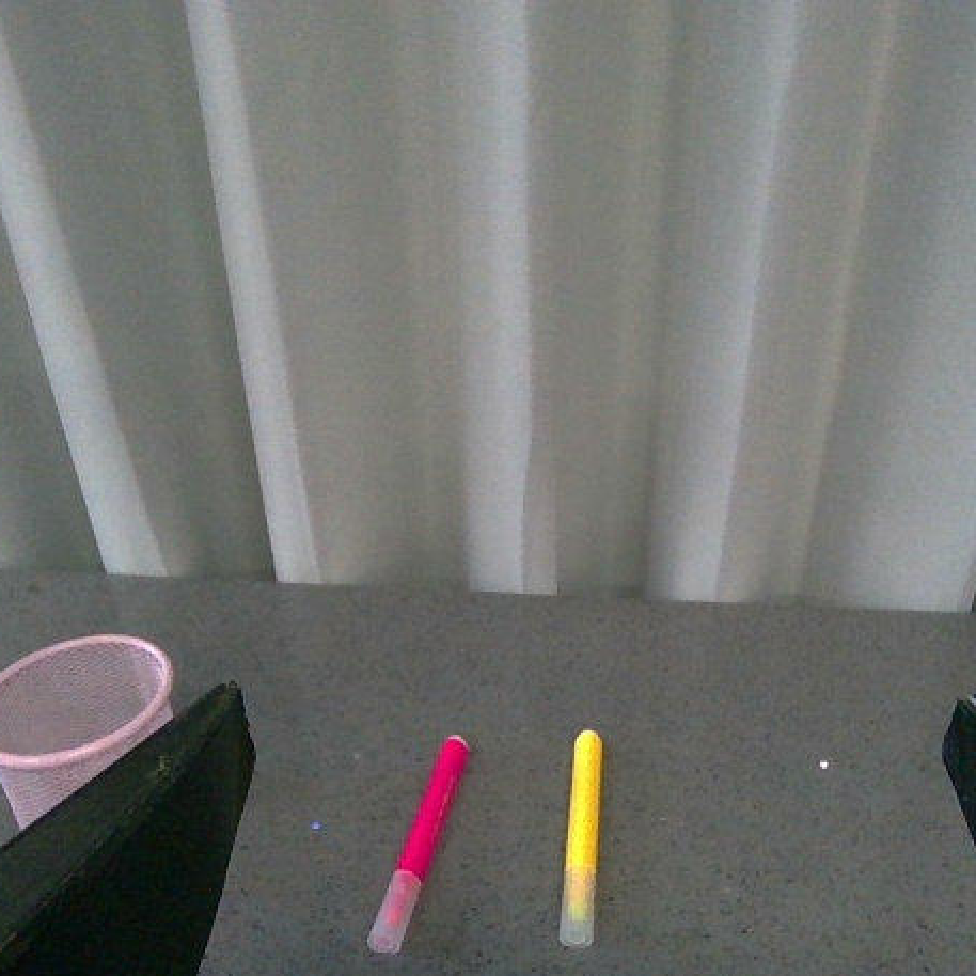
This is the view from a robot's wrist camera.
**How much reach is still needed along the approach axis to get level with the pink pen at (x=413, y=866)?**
Estimated 20.1 cm.

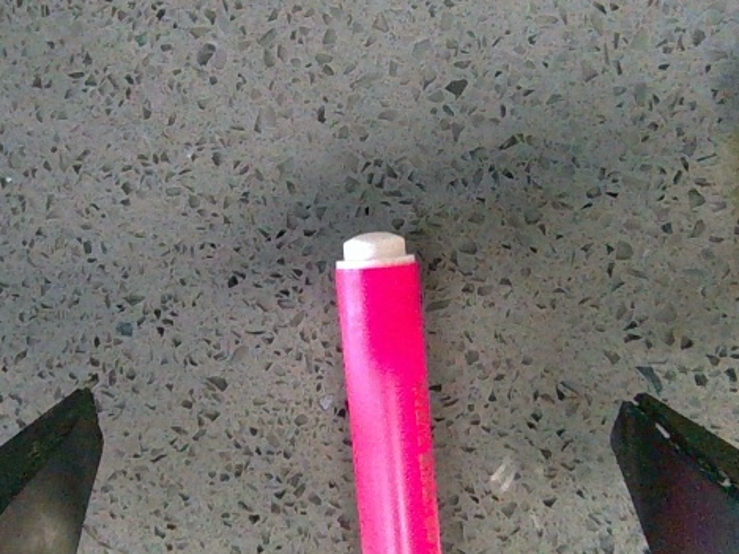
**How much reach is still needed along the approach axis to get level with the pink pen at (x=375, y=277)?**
Estimated 2.0 cm.

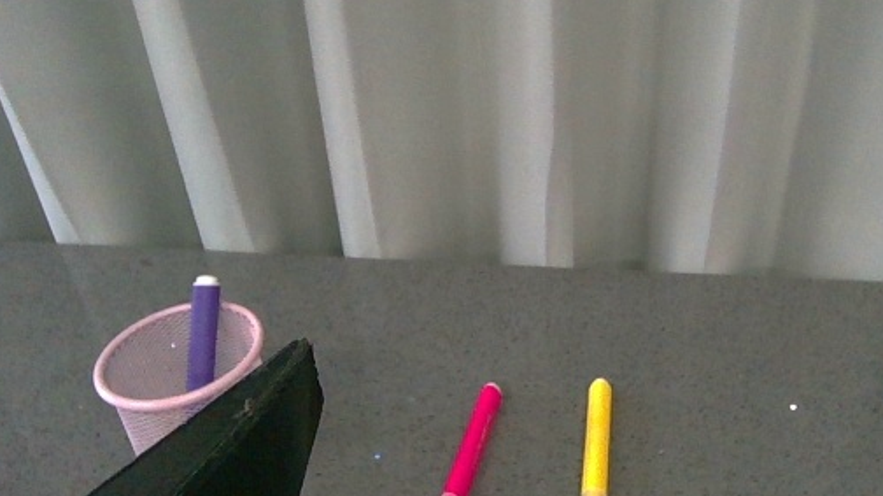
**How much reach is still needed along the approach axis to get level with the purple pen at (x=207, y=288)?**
Estimated 23.4 cm.

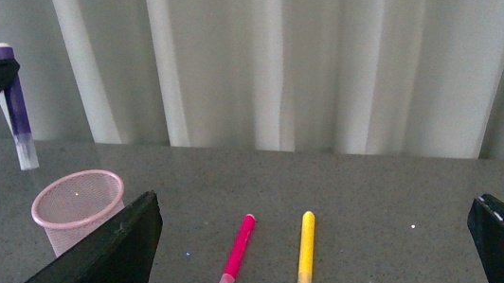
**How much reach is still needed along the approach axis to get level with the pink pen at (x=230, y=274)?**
Estimated 19.8 cm.

